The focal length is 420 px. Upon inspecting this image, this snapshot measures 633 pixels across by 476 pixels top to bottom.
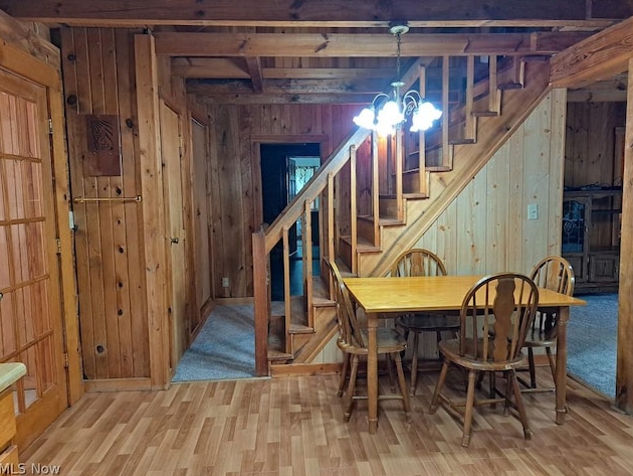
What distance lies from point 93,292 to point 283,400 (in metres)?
1.53

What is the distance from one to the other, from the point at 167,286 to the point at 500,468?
242cm

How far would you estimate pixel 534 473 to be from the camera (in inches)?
79.6

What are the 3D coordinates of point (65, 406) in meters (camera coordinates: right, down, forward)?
(-1.64, 1.10, 2.75)

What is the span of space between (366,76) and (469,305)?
2812mm

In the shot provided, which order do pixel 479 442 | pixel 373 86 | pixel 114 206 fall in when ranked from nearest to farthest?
1. pixel 479 442
2. pixel 114 206
3. pixel 373 86

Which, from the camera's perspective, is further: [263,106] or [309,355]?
[263,106]

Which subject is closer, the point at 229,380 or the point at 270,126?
the point at 229,380

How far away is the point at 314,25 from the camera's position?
8.15 ft

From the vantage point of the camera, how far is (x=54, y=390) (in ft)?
8.69

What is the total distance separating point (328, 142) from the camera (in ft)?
17.2

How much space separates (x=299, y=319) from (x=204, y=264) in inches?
76.6

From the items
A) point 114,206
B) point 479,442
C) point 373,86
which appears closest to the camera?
point 479,442

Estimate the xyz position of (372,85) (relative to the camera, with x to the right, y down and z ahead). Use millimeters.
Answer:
(590, -1617, 4440)

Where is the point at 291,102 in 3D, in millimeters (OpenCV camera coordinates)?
(-286, -1578, 4877)

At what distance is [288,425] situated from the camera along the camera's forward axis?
2.51 metres

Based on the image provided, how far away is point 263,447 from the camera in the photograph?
7.49 feet

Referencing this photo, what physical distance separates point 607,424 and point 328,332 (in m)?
1.81

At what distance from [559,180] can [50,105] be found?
368cm

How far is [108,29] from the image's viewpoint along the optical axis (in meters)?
2.80

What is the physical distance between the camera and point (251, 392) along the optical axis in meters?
2.94

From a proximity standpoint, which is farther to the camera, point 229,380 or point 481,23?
point 229,380

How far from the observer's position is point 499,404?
2691 mm
